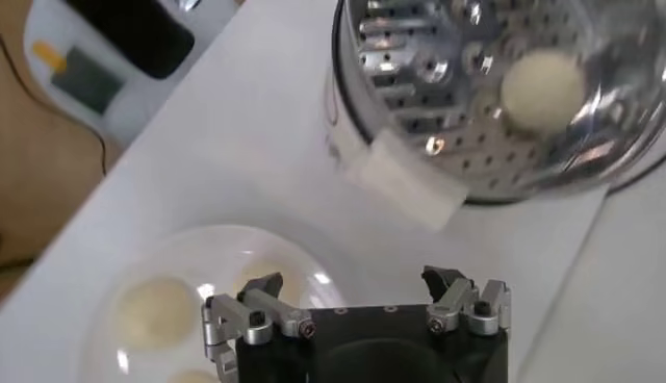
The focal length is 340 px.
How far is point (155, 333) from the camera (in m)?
0.406
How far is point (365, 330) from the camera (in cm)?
14.9
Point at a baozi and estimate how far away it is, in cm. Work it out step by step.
Pixel: (541, 90)
Edge pixels: (542, 49), (542, 134)
Apparent size = 134 - 49 = 85 px
True size ≈ 8.1 cm
Distance from the camera = focal length × true size / apparent size = 340 × 8.1 / 85 = 32.4 cm
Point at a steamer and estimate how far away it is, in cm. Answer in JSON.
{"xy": [416, 94], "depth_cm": 33.3}
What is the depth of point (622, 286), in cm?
48.8
